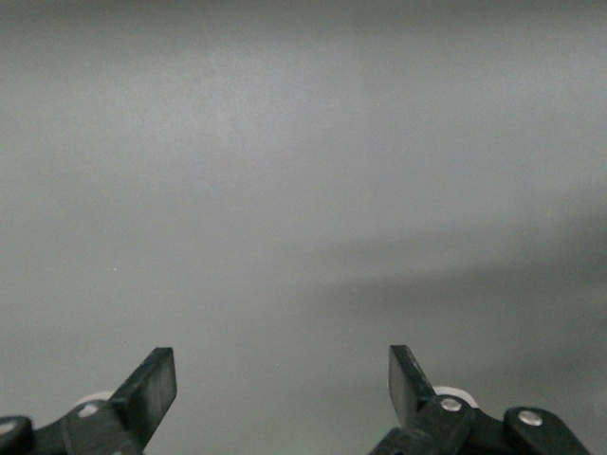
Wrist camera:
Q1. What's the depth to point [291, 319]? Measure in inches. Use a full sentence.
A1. Along the camera's viewing axis, point [291, 319] is 24.0 inches out.

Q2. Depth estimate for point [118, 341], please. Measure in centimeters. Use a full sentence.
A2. Point [118, 341] lies at roughly 61.8 centimeters from the camera.

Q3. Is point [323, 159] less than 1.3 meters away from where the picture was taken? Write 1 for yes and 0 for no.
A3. 1

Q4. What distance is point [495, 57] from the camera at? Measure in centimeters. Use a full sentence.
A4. From where the picture was taken, point [495, 57] is about 53.1 centimeters away.

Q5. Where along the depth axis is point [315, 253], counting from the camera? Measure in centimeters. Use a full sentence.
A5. The depth of point [315, 253] is 58.7 centimeters.

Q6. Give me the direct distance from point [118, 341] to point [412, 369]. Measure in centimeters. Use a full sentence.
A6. The estimated distance from point [412, 369] to point [118, 341] is 62.2 centimeters.

